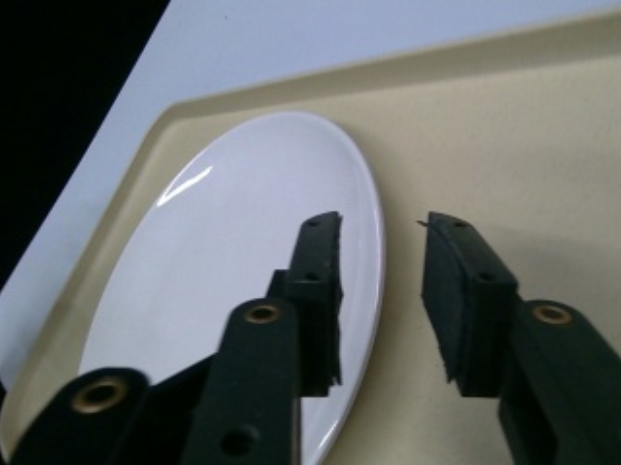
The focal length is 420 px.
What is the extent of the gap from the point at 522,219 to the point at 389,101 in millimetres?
92

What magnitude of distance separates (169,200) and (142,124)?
181 millimetres

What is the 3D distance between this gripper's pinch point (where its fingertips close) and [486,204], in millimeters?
50

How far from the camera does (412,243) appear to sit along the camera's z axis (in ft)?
0.49

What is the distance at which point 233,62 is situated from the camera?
0.34 metres

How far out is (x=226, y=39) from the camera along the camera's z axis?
0.37m

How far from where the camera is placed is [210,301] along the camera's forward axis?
0.22 metres

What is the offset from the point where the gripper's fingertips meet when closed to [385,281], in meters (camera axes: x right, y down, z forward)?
(0.008, 0.011, 0.038)

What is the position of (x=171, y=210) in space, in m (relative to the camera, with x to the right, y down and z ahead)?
(-0.085, -0.014, 0.270)

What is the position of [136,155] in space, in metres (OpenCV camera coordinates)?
(-0.140, -0.062, 0.355)

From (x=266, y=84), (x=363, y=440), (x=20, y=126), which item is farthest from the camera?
(x=20, y=126)

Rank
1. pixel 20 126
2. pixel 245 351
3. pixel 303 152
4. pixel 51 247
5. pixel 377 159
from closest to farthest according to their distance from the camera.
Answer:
pixel 245 351 < pixel 377 159 < pixel 303 152 < pixel 51 247 < pixel 20 126

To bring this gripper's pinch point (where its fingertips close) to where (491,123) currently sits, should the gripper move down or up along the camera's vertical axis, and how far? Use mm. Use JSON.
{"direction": "up", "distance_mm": 47}

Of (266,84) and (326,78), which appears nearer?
(326,78)

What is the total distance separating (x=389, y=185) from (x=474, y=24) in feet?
0.27

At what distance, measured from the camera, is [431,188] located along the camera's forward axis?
0.15 m

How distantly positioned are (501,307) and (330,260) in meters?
0.03

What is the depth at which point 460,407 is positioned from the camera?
0.12 metres

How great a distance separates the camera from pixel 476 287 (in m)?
0.07

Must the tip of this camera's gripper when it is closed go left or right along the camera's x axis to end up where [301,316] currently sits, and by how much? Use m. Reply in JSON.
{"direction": "left", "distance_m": 0.020}

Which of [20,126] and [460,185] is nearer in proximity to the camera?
[460,185]

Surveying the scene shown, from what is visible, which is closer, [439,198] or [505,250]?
[505,250]

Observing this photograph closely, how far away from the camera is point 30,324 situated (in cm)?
38.8

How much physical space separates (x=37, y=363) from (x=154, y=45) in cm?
36.9

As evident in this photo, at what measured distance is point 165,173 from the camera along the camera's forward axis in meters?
0.33

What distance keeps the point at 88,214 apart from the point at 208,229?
0.22 m

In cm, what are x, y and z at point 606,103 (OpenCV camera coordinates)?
(9.1, -4.0, 12.2)
